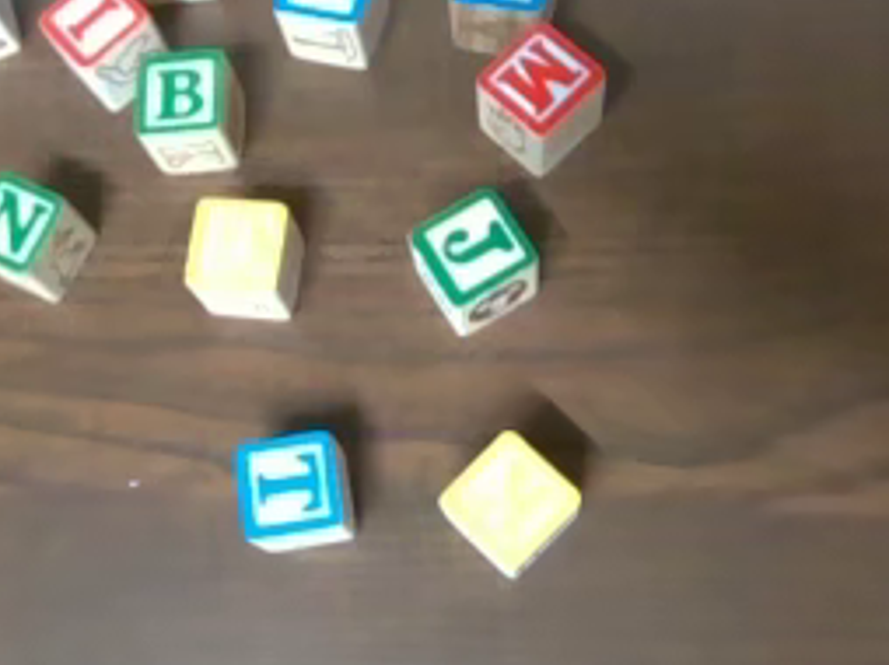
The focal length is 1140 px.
**Question:** Width across the blue block at (299, 488), please. In millimetres, please. Return JSON.
**Answer:** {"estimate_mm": 33}

**Question:** What width must the gripper clear to close on the yellow block at (512, 502)? In millimetres, please. Return JSON.
**Answer:** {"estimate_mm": 31}

**Question:** The blue block at (299, 488) to the yellow block at (512, 502), how far? In millimetres, please. Return JSON.
**Answer:** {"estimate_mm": 63}

